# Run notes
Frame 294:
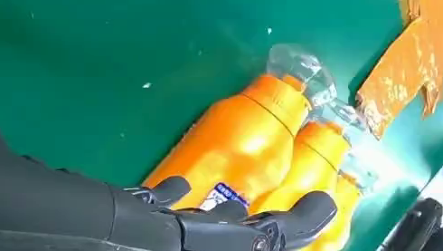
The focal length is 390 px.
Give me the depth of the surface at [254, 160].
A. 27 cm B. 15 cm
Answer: A
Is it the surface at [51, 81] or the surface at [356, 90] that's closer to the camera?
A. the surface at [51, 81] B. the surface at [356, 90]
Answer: A
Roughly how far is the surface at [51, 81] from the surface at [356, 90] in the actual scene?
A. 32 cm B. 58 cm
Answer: A
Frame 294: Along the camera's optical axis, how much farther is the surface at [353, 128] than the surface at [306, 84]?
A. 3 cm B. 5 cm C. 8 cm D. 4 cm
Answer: C
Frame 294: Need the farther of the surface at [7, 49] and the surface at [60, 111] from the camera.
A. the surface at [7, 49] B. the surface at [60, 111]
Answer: B
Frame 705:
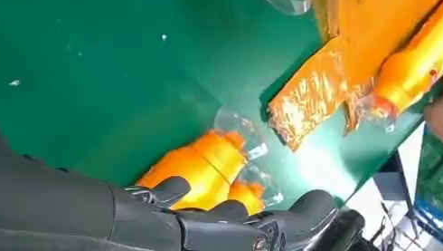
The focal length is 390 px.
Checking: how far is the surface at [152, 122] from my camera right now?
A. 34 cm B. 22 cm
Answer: A
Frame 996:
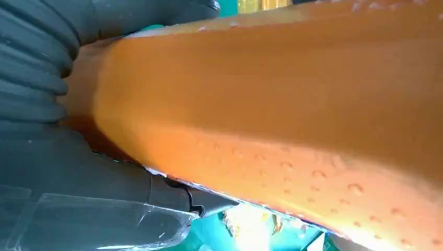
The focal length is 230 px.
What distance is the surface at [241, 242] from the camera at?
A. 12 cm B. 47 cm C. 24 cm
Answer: B
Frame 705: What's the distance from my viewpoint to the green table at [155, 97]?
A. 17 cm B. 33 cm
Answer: B
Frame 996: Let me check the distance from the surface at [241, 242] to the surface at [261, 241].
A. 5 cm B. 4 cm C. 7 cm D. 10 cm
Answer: C
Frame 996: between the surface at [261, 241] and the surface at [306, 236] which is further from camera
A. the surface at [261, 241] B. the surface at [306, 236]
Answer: B
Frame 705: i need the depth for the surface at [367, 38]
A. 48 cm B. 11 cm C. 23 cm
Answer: A
